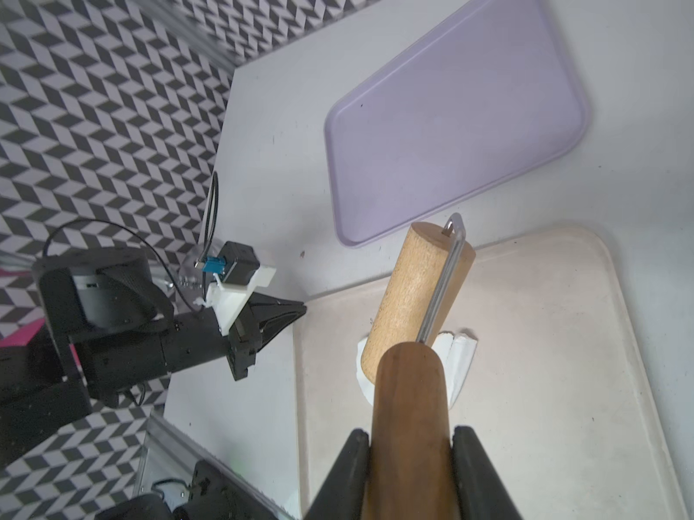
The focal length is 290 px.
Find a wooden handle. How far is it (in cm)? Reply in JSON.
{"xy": [411, 490], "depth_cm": 6.6}
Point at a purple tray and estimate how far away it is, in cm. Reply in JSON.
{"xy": [472, 109], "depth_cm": 32.8}
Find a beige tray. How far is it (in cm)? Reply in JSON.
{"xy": [555, 403], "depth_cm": 24.5}
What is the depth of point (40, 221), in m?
0.476
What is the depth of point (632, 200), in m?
0.242
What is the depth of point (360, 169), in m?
0.395
